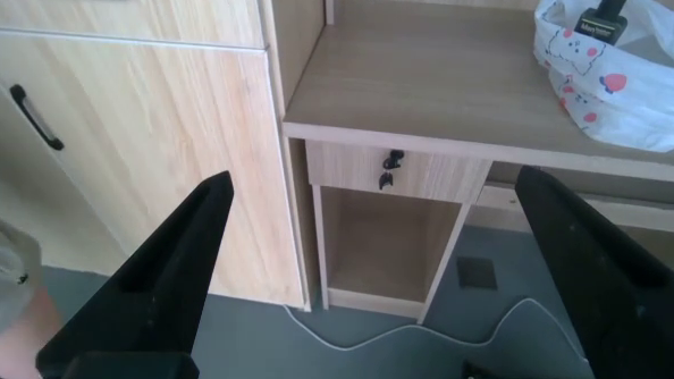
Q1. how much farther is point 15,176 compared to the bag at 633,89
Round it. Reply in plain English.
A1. About 0.25 m further away.

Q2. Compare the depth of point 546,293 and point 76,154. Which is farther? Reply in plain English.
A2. Probably point 546,293.

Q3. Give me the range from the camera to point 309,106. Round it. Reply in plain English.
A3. Somewhere near 0.58 m.

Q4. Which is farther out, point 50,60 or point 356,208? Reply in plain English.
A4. The more distant is point 356,208.

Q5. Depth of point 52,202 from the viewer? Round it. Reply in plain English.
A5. The camera is 0.79 m from point 52,202.

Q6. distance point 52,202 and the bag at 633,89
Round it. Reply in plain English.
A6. I'd say 1.05 m.

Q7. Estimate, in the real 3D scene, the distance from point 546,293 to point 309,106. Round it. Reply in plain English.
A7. 0.94 m or so.

